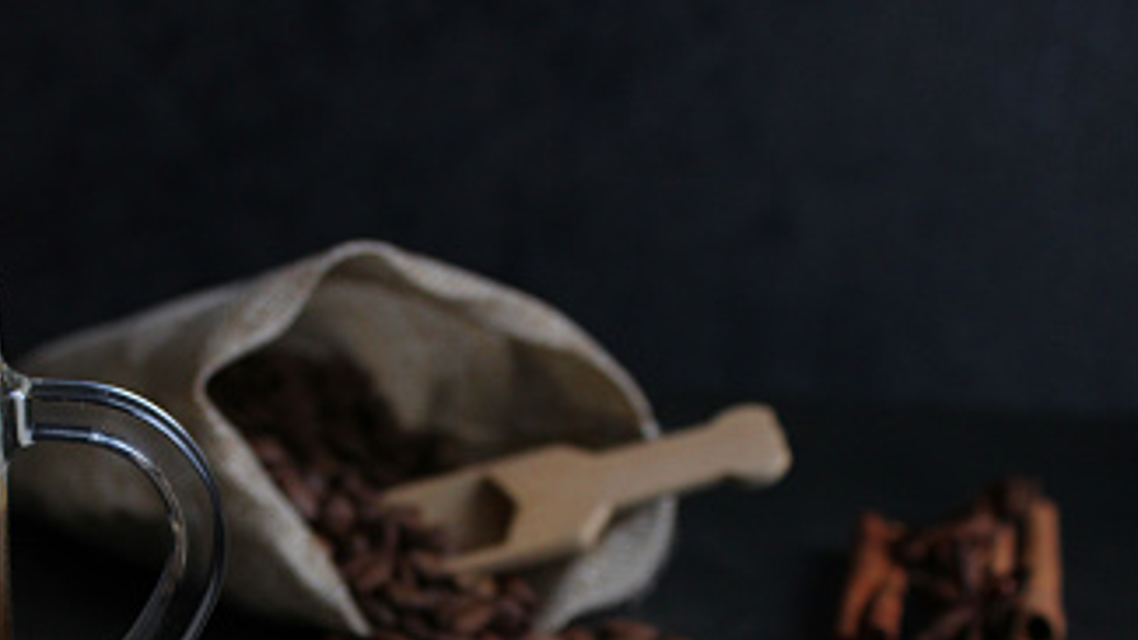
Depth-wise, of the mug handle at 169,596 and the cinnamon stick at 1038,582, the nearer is the mug handle.
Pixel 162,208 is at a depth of 89.6 centimetres.
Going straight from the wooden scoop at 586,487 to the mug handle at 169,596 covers 16.9 centimetres.
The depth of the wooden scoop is 66.9 centimetres.
